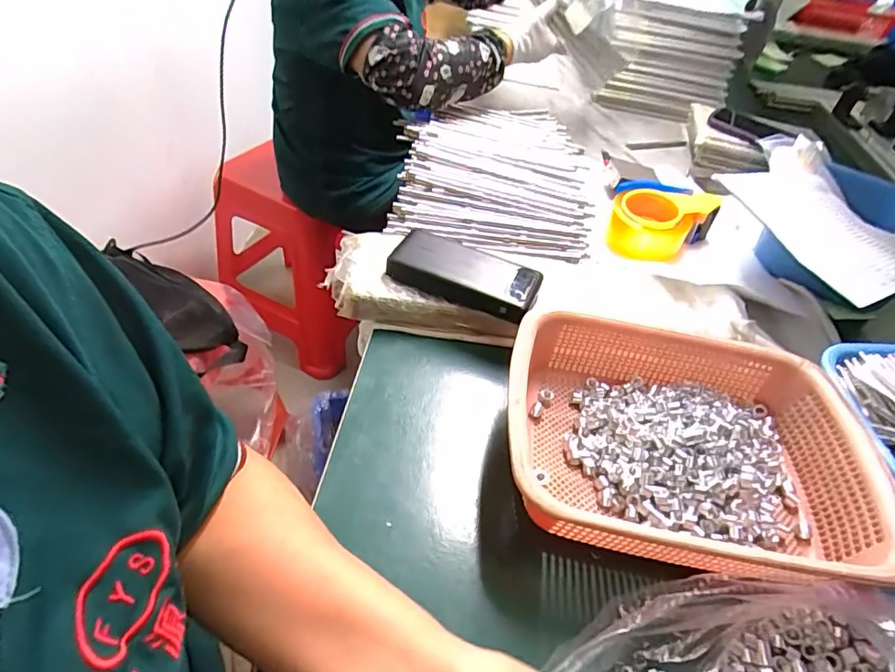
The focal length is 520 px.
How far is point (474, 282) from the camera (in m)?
0.538
